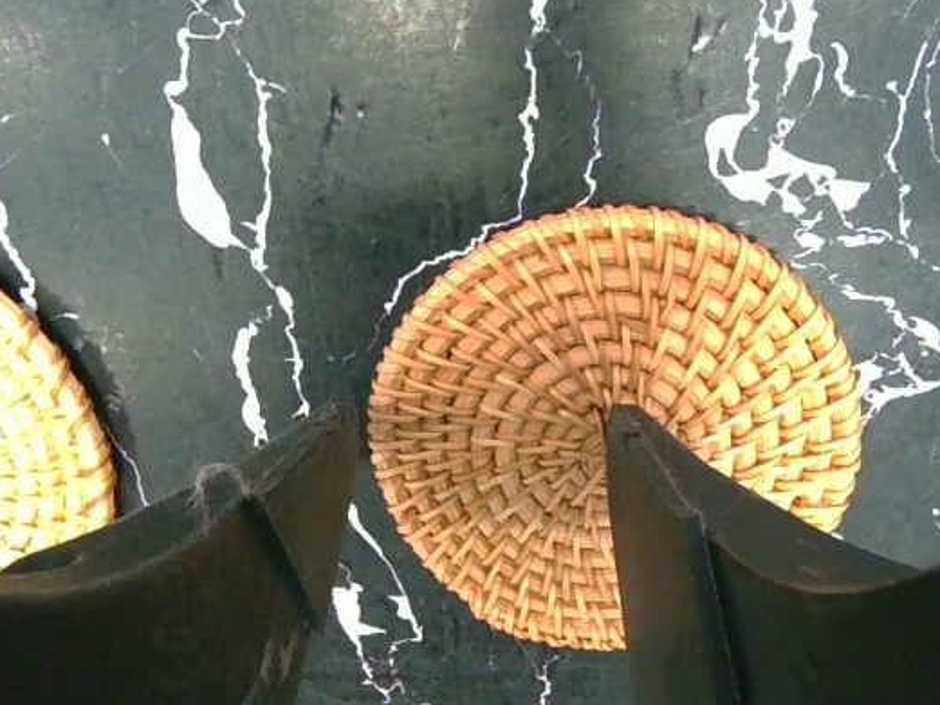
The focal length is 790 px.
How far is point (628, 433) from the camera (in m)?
0.12
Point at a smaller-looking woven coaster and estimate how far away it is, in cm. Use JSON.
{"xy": [617, 303], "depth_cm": 14.5}
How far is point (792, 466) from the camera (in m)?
0.15
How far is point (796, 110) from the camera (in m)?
0.14
